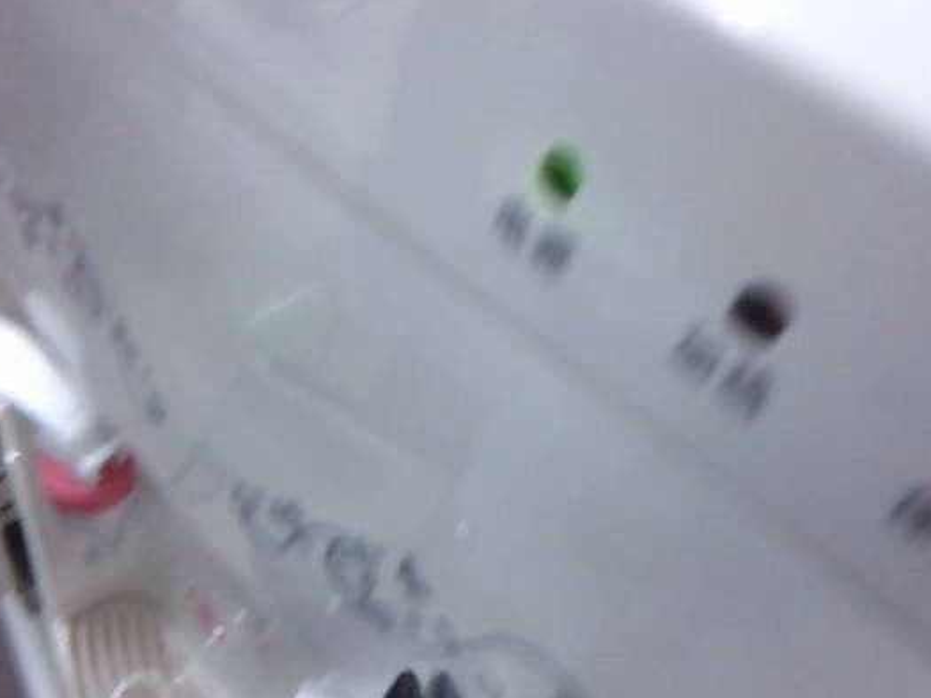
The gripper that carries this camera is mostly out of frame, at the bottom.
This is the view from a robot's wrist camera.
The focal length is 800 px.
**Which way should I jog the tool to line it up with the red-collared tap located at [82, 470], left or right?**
left

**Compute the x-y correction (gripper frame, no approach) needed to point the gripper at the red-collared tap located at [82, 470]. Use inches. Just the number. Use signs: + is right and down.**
(-4.1, 2.2)

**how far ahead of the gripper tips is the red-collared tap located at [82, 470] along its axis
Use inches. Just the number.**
4.1

